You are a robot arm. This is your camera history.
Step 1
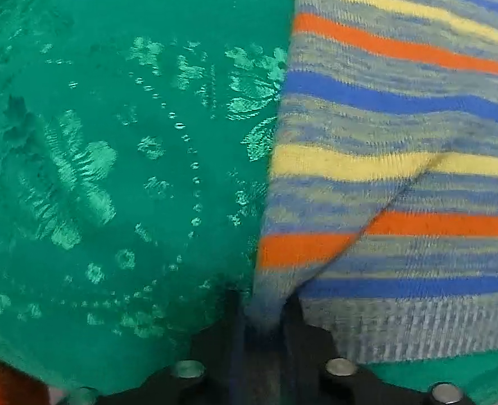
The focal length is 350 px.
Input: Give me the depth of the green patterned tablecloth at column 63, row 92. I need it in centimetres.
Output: 10.8 centimetres.
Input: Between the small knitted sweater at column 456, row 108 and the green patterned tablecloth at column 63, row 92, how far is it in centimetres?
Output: 13.9 centimetres.
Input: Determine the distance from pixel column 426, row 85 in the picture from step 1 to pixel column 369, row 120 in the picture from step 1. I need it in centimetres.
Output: 2.8 centimetres.
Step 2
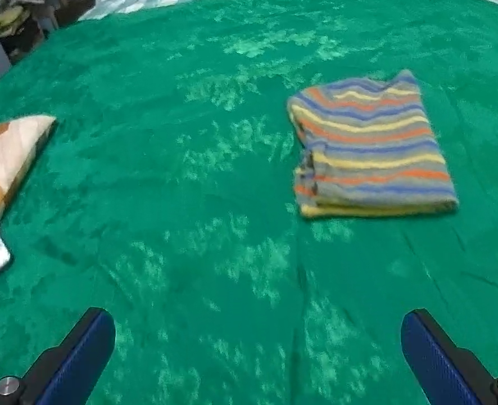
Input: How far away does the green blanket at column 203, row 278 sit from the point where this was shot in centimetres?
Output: 37.3 centimetres.
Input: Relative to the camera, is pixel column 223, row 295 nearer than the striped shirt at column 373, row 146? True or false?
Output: True.
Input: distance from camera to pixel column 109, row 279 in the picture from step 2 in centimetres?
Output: 38.7 centimetres.
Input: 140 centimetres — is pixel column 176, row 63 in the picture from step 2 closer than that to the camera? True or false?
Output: True.
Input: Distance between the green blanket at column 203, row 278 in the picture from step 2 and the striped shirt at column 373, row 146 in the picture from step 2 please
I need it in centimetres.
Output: 27.9 centimetres.
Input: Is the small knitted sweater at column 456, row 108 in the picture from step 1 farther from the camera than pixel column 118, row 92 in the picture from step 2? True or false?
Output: False.
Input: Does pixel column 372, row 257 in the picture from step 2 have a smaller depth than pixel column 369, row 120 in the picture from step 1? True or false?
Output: False.
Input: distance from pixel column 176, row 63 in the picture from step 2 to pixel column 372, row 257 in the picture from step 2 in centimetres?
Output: 59.4 centimetres.
